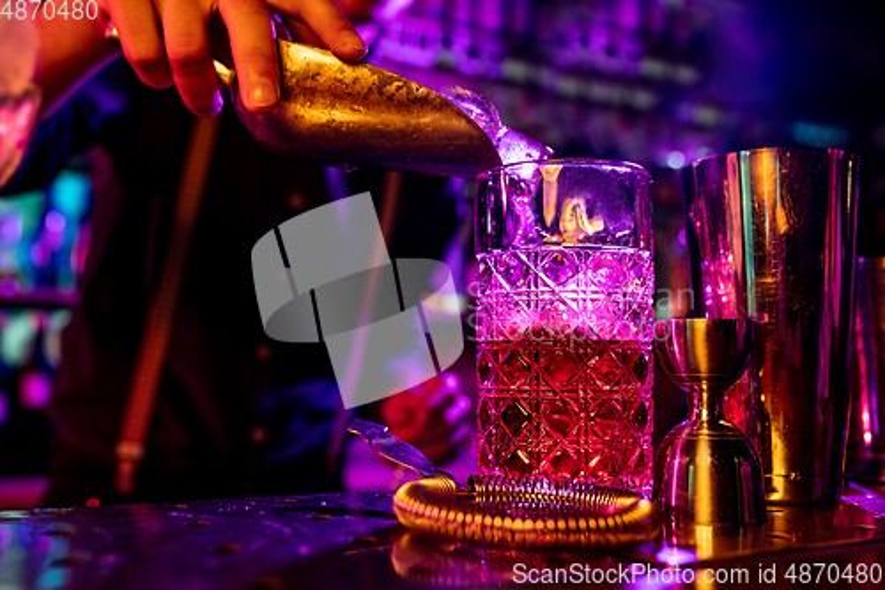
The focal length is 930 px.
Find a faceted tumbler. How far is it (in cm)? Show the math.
Location: (565, 323)
Edge pixels: (561, 160), (569, 479)
Apparent size = √((569 - 561)² + (479 - 160)²) = 319 px
Physical size ≈ 15.3 cm
Depth = focal length × physical size / apparent size = 930 × 15.3 / 319 = 44.6 cm
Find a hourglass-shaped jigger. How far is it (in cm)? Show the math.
Location: (707, 436)
Edge pixels: (701, 319), (712, 523)
Apparent size = √((712 - 701)² + (523 - 319)²) = 204 px
Physical size ≈ 9.0 cm
Depth = focal length × physical size / apparent size = 930 × 9.0 / 204 = 41.0 cm
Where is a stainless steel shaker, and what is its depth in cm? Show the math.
Location: (790, 300)
Edge pixels: (765, 147), (808, 502)
Apparent size = √((808 - 765)² + (502 - 147)²) = 358 px
Physical size ≈ 17.9 cm
Depth = focal length × physical size / apparent size = 930 × 17.9 / 358 = 46.5 cm
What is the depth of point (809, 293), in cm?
46.6
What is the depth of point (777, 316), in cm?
46.6
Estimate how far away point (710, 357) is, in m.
0.41
